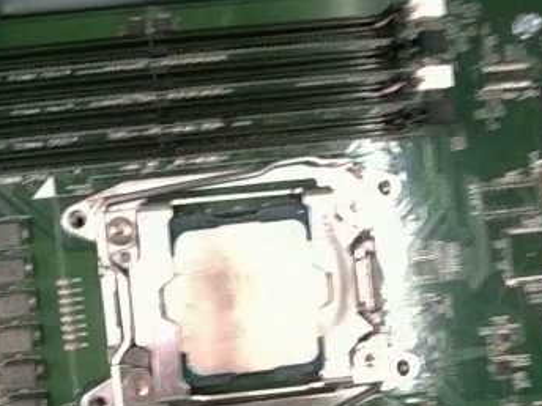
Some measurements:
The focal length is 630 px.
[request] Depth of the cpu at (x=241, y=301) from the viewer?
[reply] Looks like 18.5 centimeters.
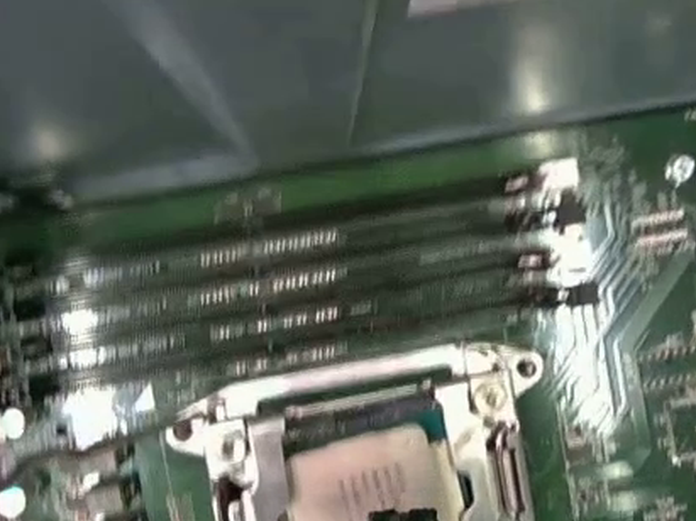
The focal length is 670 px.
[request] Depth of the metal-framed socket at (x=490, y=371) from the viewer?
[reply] Looks like 18.1 centimeters.
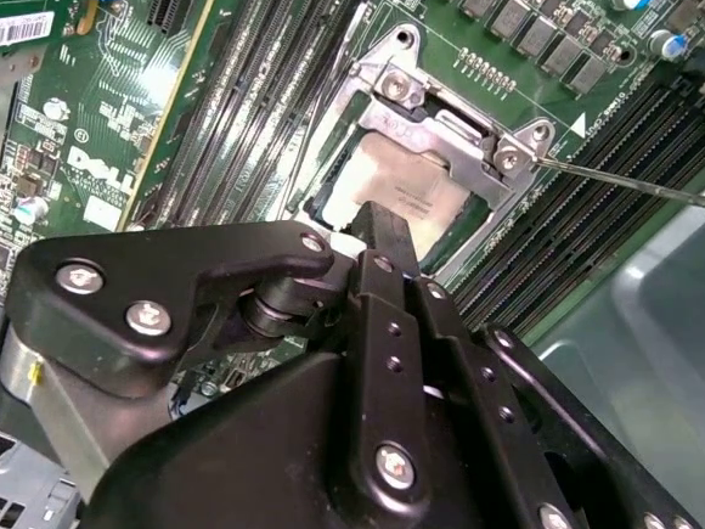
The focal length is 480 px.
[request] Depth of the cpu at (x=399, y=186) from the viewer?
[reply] Looks like 17.3 centimeters.
